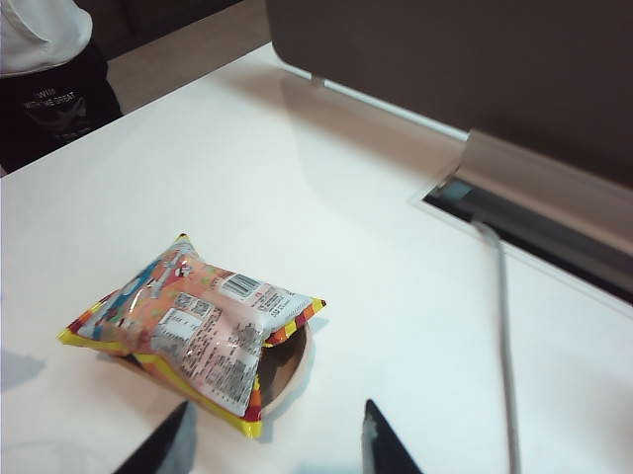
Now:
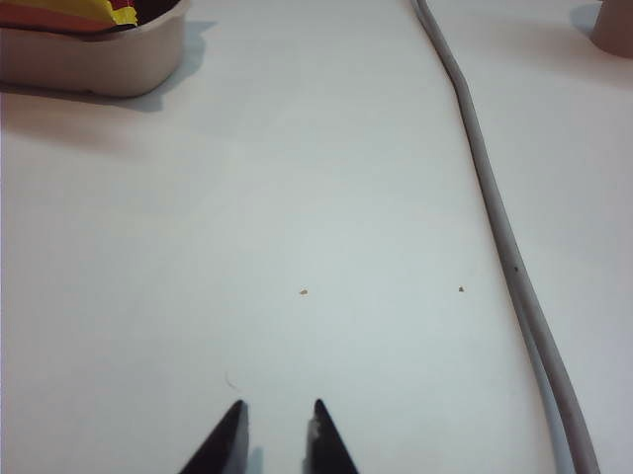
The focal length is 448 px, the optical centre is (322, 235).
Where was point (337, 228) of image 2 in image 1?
out of view
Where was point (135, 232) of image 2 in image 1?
out of view
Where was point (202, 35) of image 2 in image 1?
[315, 339]
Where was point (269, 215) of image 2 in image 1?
out of view
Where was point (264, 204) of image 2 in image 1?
out of view
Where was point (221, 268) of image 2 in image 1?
out of view
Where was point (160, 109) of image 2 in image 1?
[271, 440]
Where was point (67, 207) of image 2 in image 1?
out of view
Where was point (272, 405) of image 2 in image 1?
out of view
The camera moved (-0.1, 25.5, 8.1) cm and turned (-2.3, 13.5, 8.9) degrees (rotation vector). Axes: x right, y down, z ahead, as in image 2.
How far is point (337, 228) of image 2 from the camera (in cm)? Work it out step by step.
Match in image 1: out of view, so can't triangulate
Estimated depth ≈ 22.3 cm
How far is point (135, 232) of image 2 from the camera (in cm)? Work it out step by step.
Match in image 1: out of view, so can't triangulate
Estimated depth ≈ 22.1 cm
